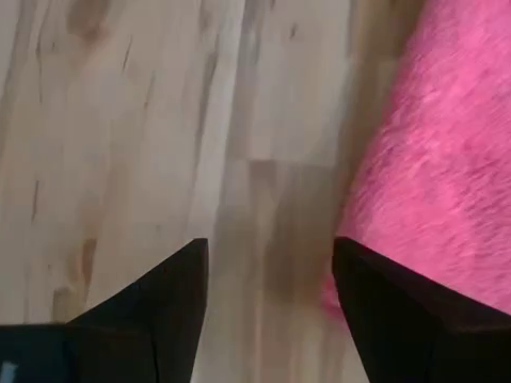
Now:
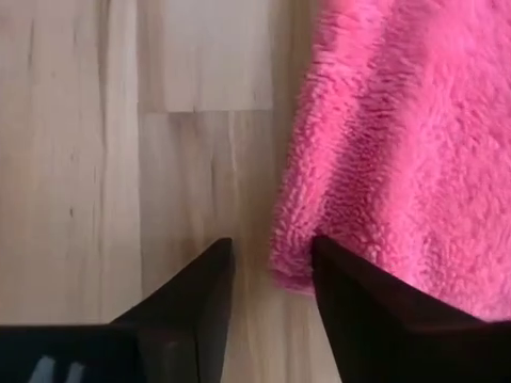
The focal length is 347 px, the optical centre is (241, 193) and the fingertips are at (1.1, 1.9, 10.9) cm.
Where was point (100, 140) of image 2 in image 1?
[191, 175]
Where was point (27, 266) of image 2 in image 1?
[116, 265]
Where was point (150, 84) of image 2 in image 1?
[238, 137]
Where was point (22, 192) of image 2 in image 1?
[123, 206]
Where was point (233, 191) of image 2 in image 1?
[293, 232]
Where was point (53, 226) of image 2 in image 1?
[142, 237]
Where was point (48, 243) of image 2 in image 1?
[135, 250]
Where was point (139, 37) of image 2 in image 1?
[234, 100]
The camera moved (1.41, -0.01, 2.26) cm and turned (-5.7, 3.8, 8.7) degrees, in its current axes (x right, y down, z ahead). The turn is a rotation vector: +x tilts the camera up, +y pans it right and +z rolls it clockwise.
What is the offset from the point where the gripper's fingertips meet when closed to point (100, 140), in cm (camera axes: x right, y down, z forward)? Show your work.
Same point in image 1: (191, 175)
Lens distortion: small
Corrected for the turn = (191, 175) rotated by (5.7, -3.8, -8.7) degrees = (162, 150)
Parallax in x = 162 - 100 = 62 px
Pixels from centre = 162 - 241 = -79 px
Depth = (focal length × move right - pixels from centre × move ahead) / parallax = (347 × 1.41 - (-79) × 2.26) / 62 = (489.27 - (-178.54)) / 62 = 667.81 / 62 = 10.8 cm
Right of the camera = (x - centre x) × depth / focal length = (100 - 241) × 10.8 / 347 = -4.4 cm
Down from the camera = (y - centre y) × depth / focal length = (140 - 193) × 10.8 / 347 = -1.6 cm
From the fingertips = (right, down, depth) - fingertips = (-4.4, -1.6, 10.8) - (1.1, 1.9, 10.9) = (-5.5, -3.5, -0.1) cm
Between the fingers? no
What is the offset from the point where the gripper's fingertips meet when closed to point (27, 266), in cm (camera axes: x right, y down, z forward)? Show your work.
Same point in image 1: (116, 265)
Lens distortion: small
Corrected for the turn = (116, 265) rotated by (5.7, -3.8, -8.7) degrees = (102, 251)
Parallax in x = 102 - 27 = 75 px
Pixels from centre = 102 - 241 = -139 px
Depth = (focal length × move right - pixels from centre × move ahead) / parallax = (347 × 1.41 - (-139) × 2.26) / 75 = (489.27 - (-314.14)) / 75 = 803.41 / 75 = 10.7 cm
Right of the camera = (x - centre x) × depth / focal length = (27 - 241) × 10.7 / 347 = -6.6 cm
Down from the camera = (y - centre y) × depth / focal length = (266 - 193) × 10.7 / 347 = 2.3 cm
From the fingertips = (right, down, depth) - fingertips = (-6.6, 2.3, 10.7) - (1.1, 1.9, 10.9) = (-7.7, 0.4, -0.2) cm
Between the fingers? no
